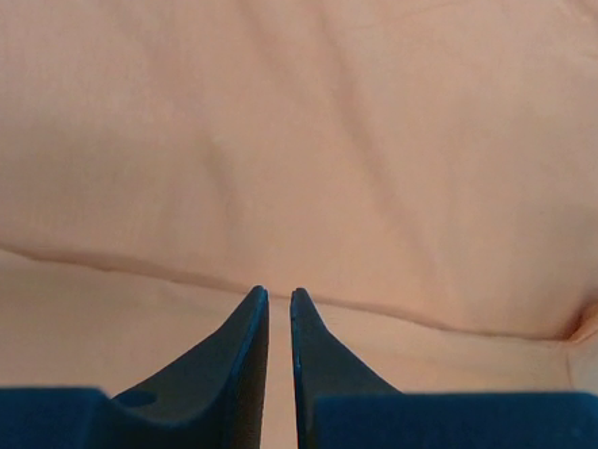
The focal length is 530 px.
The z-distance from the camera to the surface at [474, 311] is 31.2 cm.
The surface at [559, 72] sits 33.4 cm from the camera.
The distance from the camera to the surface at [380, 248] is 27.1 cm.
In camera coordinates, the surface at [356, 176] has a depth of 25.9 cm.
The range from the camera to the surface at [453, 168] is 29.3 cm.
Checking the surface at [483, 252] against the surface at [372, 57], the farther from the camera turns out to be the surface at [483, 252].
